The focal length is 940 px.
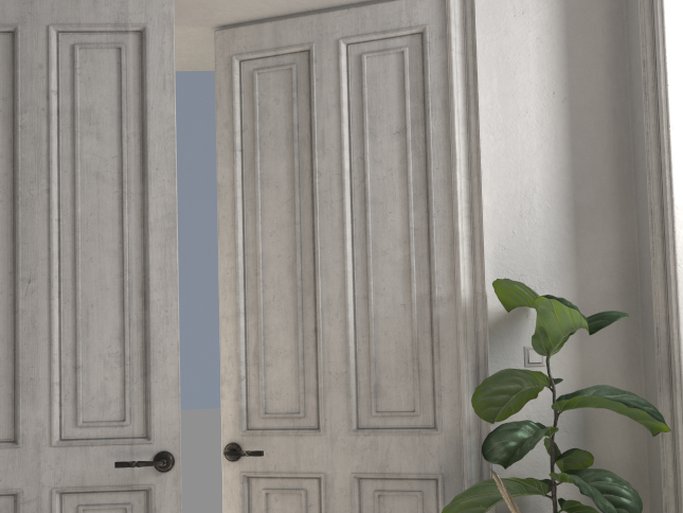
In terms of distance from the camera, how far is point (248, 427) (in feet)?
12.8

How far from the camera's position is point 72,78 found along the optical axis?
3.71m

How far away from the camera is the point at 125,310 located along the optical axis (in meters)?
3.60

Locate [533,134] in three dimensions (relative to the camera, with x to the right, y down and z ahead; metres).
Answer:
(0.75, -0.48, 3.73)

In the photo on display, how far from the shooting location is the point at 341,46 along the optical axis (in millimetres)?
3929

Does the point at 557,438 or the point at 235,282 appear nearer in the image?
the point at 557,438

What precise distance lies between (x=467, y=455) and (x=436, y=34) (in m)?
1.66

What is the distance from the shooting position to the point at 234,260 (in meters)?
4.00

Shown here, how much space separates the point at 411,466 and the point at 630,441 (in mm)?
854

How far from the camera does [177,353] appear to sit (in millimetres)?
3573

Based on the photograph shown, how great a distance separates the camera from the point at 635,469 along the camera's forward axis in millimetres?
3574

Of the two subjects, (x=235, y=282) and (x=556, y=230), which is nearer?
(x=556, y=230)

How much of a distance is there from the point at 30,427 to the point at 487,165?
2.02 metres

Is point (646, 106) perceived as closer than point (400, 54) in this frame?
Yes

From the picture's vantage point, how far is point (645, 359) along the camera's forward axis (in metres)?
3.60

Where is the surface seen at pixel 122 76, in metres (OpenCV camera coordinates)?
(-0.85, -0.70, 3.71)

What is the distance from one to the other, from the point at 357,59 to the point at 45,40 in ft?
4.04

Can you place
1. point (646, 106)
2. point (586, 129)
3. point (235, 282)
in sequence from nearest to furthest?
1. point (646, 106)
2. point (586, 129)
3. point (235, 282)

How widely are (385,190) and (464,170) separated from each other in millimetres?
332

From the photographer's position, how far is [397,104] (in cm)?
384

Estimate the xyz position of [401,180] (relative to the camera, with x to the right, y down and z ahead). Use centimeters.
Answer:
(24, -30, 379)

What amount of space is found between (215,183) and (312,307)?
40777 millimetres

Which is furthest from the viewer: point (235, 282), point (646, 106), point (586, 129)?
point (235, 282)
